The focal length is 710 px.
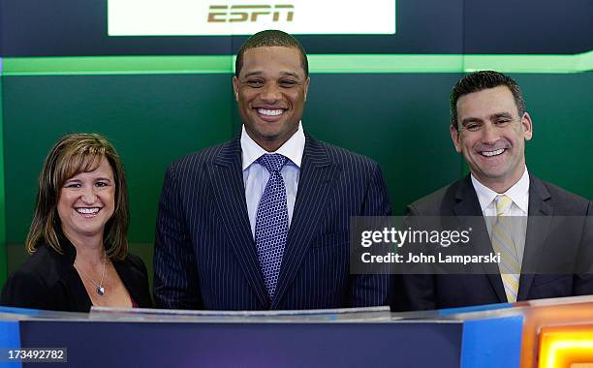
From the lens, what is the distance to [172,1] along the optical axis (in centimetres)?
333

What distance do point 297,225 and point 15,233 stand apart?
1846 mm

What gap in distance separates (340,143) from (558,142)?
1027 mm

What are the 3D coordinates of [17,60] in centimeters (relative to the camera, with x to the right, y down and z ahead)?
(-133, -59, 337)

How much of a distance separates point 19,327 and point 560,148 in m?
2.91

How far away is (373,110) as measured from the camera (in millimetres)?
3340

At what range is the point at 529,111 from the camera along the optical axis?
10.9ft

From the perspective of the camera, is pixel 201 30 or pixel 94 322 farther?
pixel 201 30

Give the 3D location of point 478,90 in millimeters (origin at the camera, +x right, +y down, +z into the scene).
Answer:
(623, -321, 2426)

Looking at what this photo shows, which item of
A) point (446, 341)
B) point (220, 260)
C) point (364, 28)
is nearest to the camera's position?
point (446, 341)

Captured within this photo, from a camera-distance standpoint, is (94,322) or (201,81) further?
(201,81)

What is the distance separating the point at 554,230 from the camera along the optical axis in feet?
7.32

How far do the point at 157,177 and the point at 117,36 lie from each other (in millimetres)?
689

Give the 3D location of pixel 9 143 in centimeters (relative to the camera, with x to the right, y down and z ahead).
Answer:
(-137, -19, 337)

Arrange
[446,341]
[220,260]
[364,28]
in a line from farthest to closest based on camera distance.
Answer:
[364,28], [220,260], [446,341]

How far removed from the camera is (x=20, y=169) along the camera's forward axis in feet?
11.1

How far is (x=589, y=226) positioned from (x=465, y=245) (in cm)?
39

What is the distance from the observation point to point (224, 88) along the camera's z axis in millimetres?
3361

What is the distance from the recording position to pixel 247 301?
2.17 m

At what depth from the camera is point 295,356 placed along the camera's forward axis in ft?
3.07

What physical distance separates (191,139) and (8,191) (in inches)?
36.2

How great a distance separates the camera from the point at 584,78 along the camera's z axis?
3.31m

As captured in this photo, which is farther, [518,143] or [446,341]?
[518,143]
